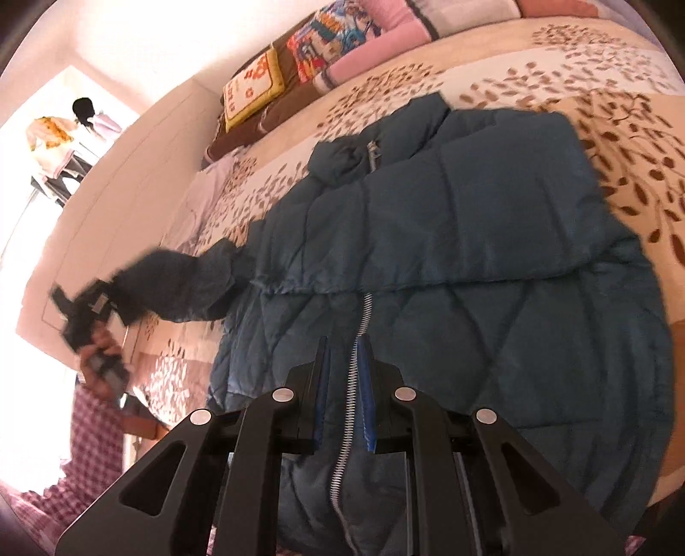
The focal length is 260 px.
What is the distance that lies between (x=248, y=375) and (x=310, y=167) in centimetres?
33.0

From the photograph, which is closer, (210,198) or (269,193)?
(269,193)

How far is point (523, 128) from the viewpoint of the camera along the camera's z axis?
7.94 inches

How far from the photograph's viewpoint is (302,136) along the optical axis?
2.112ft

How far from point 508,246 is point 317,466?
24.6 centimetres

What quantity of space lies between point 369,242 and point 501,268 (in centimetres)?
13.1

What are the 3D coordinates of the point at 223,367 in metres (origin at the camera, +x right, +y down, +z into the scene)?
(-0.166, 0.124, 0.338)

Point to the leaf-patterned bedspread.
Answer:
(620, 141)

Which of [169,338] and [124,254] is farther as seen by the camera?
[124,254]

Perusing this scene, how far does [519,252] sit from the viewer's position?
17.2cm

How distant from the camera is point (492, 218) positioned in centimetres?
19.1

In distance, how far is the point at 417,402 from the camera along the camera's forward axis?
2.91 inches

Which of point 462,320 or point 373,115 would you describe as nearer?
point 462,320

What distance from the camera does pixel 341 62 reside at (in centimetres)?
65.5

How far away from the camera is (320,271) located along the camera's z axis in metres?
0.30

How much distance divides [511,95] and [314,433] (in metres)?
0.46

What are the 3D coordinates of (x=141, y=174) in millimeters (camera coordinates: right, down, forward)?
(-938, -506, 919)

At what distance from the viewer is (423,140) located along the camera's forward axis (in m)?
0.30
